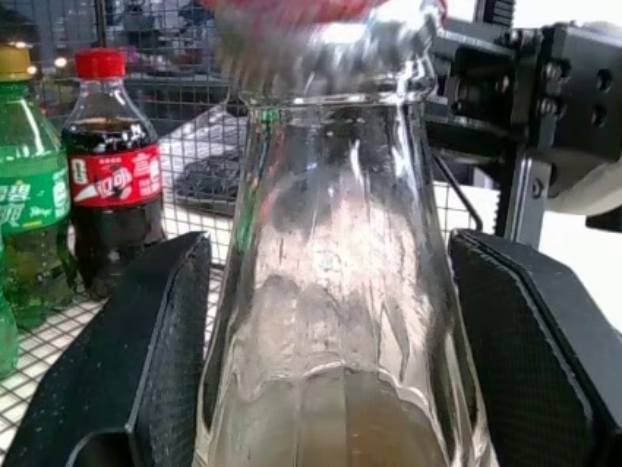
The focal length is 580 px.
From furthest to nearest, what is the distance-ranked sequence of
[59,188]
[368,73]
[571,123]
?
[59,188], [571,123], [368,73]

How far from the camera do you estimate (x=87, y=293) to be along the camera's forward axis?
0.395 m

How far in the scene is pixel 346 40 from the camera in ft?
0.258

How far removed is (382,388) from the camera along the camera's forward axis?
0.084m

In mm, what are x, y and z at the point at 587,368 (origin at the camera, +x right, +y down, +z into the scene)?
(30, 14, 64)

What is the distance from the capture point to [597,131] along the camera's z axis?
0.551ft

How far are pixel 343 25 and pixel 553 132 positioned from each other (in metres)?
0.109

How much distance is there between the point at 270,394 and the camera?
0.087 metres

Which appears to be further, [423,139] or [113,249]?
[113,249]

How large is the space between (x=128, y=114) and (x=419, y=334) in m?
0.324

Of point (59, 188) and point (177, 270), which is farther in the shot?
point (59, 188)

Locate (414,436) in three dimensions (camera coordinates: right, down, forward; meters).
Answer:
(0.015, 0.029, 0.085)

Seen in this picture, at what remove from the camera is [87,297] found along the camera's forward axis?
396 mm

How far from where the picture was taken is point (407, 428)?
0.277 feet

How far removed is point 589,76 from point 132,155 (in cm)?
27.8

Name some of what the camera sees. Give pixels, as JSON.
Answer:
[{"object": "bottle", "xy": [338, 340]}]

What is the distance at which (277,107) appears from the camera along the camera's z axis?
0.085 meters
